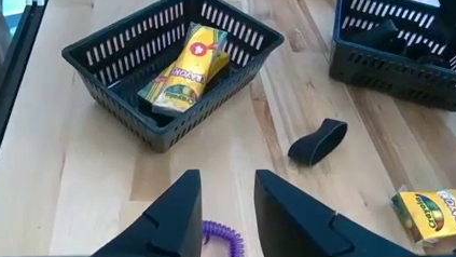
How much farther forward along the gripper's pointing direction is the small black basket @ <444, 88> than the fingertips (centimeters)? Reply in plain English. The forward distance from the fingertips along the gripper's pointing direction to the small black basket @ <444, 88> is 21.5 cm.
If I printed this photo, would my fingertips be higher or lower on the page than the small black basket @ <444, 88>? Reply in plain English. The fingertips are lower in the photo.
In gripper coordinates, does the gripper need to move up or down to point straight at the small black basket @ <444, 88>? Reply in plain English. For pointing at the small black basket @ <444, 88>, the required vertical shift in gripper coordinates is down.
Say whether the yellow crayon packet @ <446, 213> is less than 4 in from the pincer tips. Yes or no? no
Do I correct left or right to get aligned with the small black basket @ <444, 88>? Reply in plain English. From the hand's current position, the small black basket @ <444, 88> is to the right.
